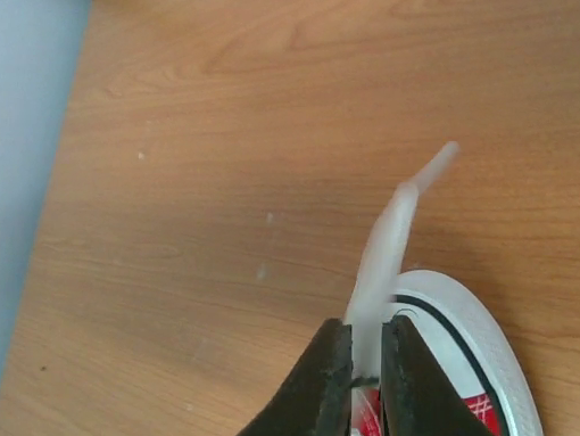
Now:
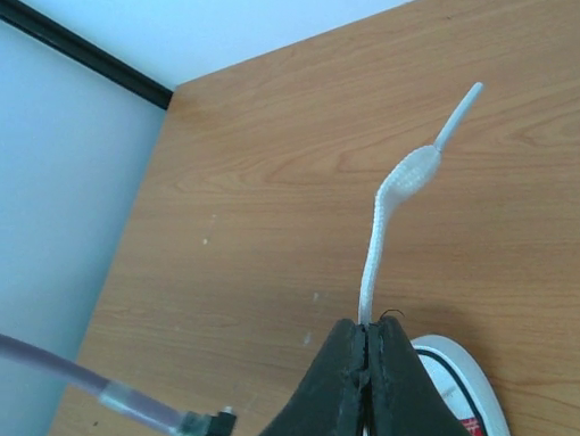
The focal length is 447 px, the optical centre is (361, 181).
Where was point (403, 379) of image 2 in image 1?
on the gripper
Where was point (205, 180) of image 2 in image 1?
[137, 79]
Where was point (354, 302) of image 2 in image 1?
[316, 223]
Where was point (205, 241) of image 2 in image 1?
[140, 155]
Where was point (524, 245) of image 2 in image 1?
[559, 132]
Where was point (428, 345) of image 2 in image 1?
[414, 288]
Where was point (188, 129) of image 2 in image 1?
[115, 17]
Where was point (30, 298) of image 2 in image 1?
out of view
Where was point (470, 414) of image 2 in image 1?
[478, 390]
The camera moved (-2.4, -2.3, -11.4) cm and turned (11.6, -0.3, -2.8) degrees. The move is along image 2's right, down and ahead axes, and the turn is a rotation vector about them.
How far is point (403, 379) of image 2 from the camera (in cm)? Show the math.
Same point in image 1: it moves with the camera, so can't triangulate
Depth ≈ 6.5 cm
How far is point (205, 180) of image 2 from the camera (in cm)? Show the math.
Same point in image 1: (137, 79)
Lens distortion: small
Without the rotation = (137, 79) rotated by (-11.6, 0.3, 2.8) degrees = (149, 161)
Parallax in x = 149 - 205 = -56 px
Pixels from centre = 149 - 361 = -212 px
Depth = (focal length × move right - pixels from centre × move ahead) / parallax = (447 × (-2.4) - (-212) × (-11.4)) / (-56) = (-1072.8 - 2416.8) / (-56) = -3489.6 / (-56) = 62.3 cm
